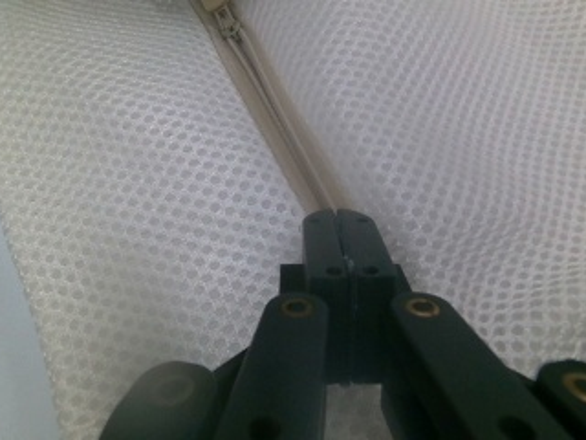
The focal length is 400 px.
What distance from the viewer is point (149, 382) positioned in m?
0.06

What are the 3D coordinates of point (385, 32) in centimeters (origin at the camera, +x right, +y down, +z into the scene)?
(3.6, -7.3, 15.4)

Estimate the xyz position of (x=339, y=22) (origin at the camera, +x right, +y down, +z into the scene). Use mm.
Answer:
(18, -77, 156)

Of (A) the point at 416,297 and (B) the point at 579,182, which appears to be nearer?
(A) the point at 416,297

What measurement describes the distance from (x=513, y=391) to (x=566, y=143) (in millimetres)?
112

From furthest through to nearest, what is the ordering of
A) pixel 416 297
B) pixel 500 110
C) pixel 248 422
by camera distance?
1. pixel 500 110
2. pixel 416 297
3. pixel 248 422

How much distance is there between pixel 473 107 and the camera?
0.13 meters

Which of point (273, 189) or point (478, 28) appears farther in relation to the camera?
point (478, 28)

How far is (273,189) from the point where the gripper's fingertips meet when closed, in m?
0.02

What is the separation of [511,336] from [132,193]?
0.10 m

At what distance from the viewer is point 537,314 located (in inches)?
3.62

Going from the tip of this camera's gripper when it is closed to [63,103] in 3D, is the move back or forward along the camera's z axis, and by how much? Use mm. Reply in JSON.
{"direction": "forward", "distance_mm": 26}

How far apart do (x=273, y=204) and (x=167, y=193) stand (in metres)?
0.03

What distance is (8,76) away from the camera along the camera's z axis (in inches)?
5.84

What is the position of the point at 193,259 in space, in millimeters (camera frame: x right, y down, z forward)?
(-25, 10, 101)

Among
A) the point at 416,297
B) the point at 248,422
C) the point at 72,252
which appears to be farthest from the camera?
the point at 72,252

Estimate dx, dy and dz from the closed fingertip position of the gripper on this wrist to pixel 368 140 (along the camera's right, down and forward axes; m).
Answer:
(0.013, -0.031, 0.009)

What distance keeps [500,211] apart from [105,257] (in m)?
0.11

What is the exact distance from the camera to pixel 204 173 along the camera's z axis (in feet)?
0.38

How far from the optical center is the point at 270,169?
0.392 feet

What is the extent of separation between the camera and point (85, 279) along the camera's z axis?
0.10 metres

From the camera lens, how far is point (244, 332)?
9.3 centimetres

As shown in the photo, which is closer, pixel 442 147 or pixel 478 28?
pixel 442 147

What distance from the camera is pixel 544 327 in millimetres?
91

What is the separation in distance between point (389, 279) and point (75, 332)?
2.82 inches

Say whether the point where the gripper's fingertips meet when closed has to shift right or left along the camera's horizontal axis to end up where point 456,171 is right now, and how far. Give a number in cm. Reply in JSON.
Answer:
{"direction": "right", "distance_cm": 3.8}
